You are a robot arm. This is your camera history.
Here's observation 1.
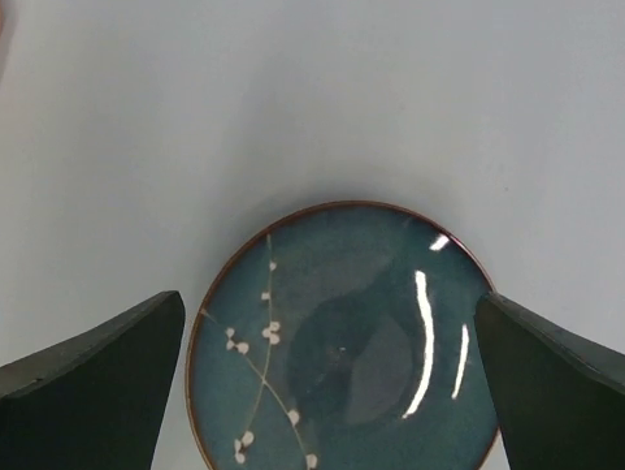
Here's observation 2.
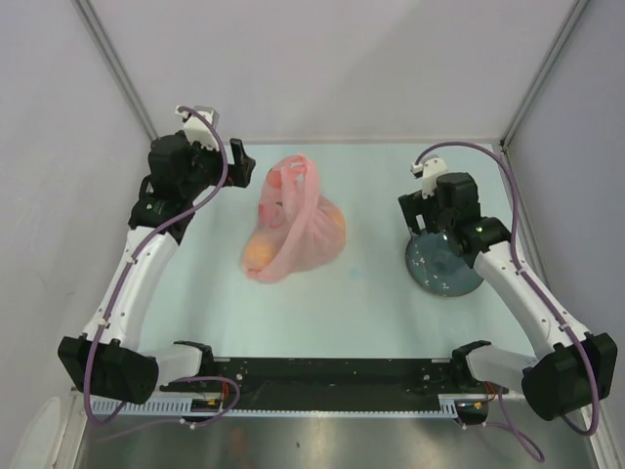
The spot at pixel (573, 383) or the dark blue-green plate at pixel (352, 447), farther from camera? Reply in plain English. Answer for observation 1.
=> It's the dark blue-green plate at pixel (352, 447).
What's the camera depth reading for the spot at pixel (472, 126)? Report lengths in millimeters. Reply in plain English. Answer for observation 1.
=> 371 mm, roughly.
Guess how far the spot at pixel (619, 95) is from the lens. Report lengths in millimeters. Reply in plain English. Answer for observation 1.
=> It's roughly 399 mm from the lens.
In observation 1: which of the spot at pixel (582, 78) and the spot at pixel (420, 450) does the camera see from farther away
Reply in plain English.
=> The spot at pixel (582, 78), it's more distant.
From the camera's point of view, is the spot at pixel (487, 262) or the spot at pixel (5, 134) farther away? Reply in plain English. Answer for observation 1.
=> It would be the spot at pixel (487, 262).
